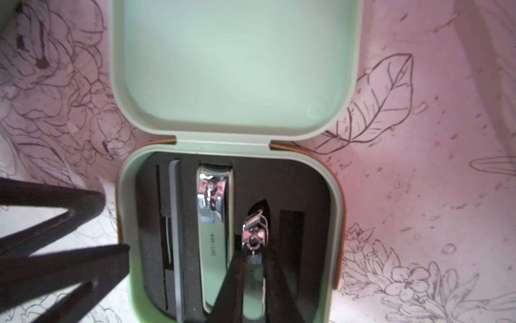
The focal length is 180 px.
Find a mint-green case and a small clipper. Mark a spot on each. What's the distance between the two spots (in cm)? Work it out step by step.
Mint-green case: at (232, 75), depth ≈ 8.4 cm
Small clipper: at (214, 177), depth ≈ 8.7 cm
Difference in the image plane ≈ 4.5 cm
Depth difference = 8.7 - 8.4 = 0.3 cm
Straight-line distance = sqrt(difference in the image plane^2 + depth difference^2) = sqrt(4.5^2 + 0.3^2) = 4.5 cm
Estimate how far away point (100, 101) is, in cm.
10.4
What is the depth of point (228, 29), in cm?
8.3
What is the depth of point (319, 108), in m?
0.08
